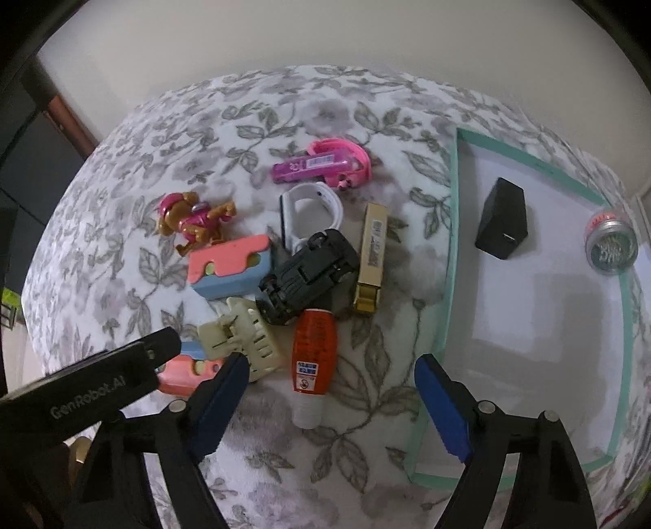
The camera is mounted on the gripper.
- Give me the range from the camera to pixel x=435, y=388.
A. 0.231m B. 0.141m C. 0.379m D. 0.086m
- D. 0.086m
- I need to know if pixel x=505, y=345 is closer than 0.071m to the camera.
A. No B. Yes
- A. No
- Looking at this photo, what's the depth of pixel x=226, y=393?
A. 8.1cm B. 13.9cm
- A. 8.1cm
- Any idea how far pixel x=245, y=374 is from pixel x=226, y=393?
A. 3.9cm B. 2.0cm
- B. 2.0cm
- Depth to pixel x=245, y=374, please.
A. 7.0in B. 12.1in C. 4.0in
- C. 4.0in
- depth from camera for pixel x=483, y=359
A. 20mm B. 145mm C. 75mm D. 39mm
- B. 145mm
